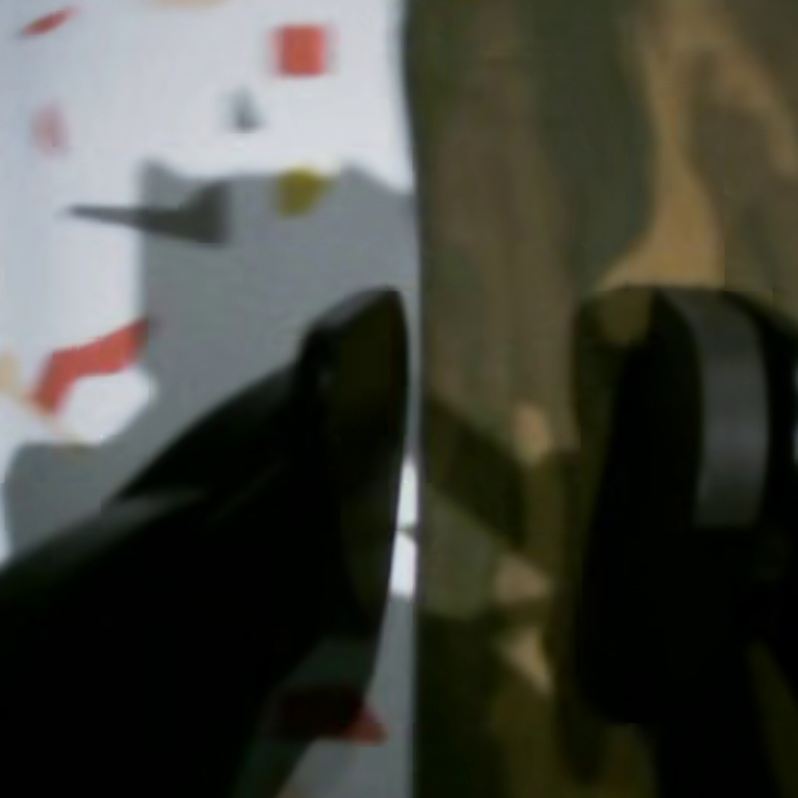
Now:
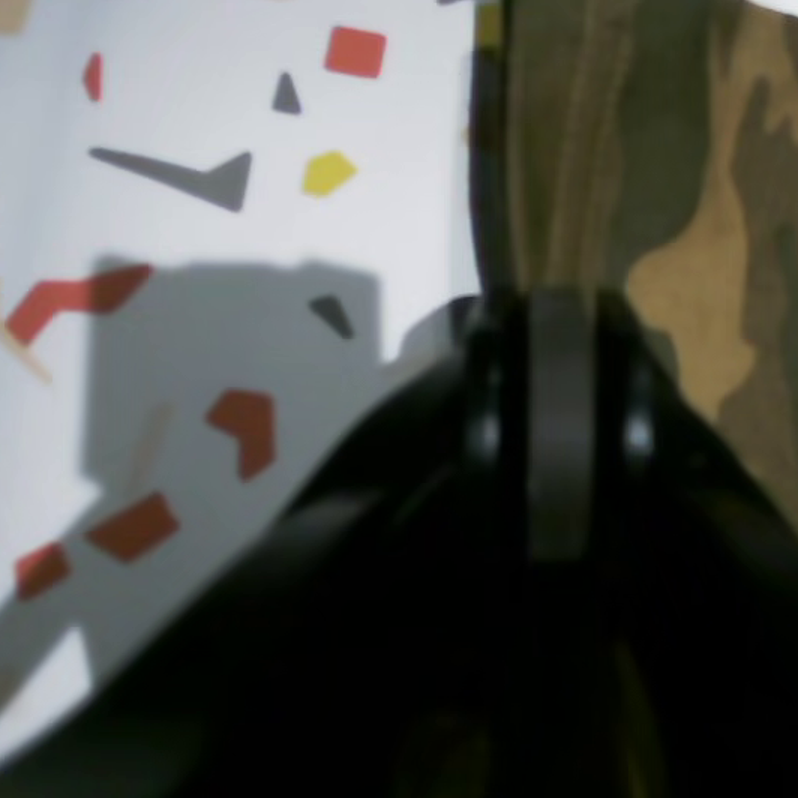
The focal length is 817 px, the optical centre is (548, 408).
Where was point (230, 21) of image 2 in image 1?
[171, 43]
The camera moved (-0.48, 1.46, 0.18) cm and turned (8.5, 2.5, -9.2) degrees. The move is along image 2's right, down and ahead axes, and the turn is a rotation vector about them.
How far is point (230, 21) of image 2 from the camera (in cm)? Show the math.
In image 1: (171, 43)
Lens distortion: small
Without the rotation = (171, 43) rotated by (-8.5, -2.5, 9.2) degrees = (202, 120)
Parallax in y = 120 - 21 = 99 px
Pixels from centre = 120 - 408 = -288 px
Depth = (focal length * move down - pixels from centre * move ahead) / parallax = (817 * 1.46 - (-288) * 0.18) / 99 = (1192.82 - (-51.84)) / 99 = 1244.66 / 99 = 12.6 cm
